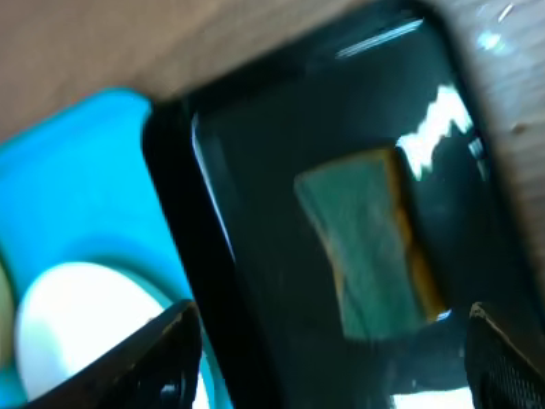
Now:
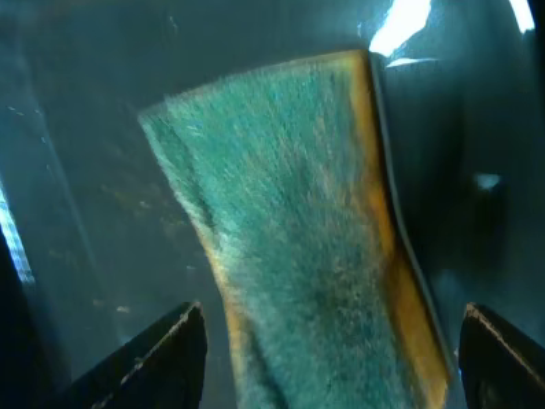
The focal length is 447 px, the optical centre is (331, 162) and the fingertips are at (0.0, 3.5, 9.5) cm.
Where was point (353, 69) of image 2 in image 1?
[385, 156]
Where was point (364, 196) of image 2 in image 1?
[394, 217]
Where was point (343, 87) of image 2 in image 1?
[380, 165]
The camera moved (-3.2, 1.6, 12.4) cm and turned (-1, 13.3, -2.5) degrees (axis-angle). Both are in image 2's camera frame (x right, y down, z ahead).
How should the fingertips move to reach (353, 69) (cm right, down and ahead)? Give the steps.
In image 1: (385, 156)
Lens distortion: small
Corrected for the turn = (385, 156) rotated by (1, -13.3, 2.5) degrees = (281, 148)
Disparity in y = 148 − 69 = 79 px
Pixels from centre = 148 − 162 = -14 px
Depth = (focal length × move down − pixels from centre × move ahead) ÷ disparity = (447 × 1.6 − (-14) × 12.4) ÷ 79 = (715.2 − (-173.6)) ÷ 79 = 888.8 ÷ 79 = 11.3 cm
Right of the camera = (x − centre x) × depth ÷ focal length = (353 − 331) × 11.3 ÷ 447 = 0.6 cm
Down from the camera = (y − centre y) × depth ÷ focal length = (69 − 162) × 11.3 ÷ 447 = -2.4 cm
Offset = (right, down, depth) − fingertips = (0.6, -2.4, 11.3) − (0.0, 3.5, 9.5) = (0.6, -5.9, 1.8) cm
Between the fingers? no
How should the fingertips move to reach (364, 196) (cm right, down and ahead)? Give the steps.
In image 1: (394, 217)
Lens distortion: small
Corrected for the turn = (394, 217) rotated by (1, -13.3, 2.5) degrees = (287, 209)
Disparity in x = 287 − 364 = -77 px
Pixels from centre = 287 − 331 = -44 px
Depth = (focal length × move right − pixels from centre × move ahead) ÷ disparity = (447 × (-3.2) − (-44) × 12.4) ÷ (-77) = (-1430.4 − (-545.6)) ÷ (-77) = -884.8 ÷ (-77) = 11.5 cm
Right of the camera = (x − centre x) × depth ÷ focal length = (364 − 331) × 11.5 ÷ 447 = 0.8 cm
Down from the camera = (y − centre y) × depth ÷ focal length = (196 − 162) × 11.5 ÷ 447 = 0.9 cm
Offset = (right, down, depth) − fingertips = (0.8, 0.9, 11.5) − (0.0, 3.5, 9.5) = (0.8, -2.6, 2.0) cm
Between the fingers? no
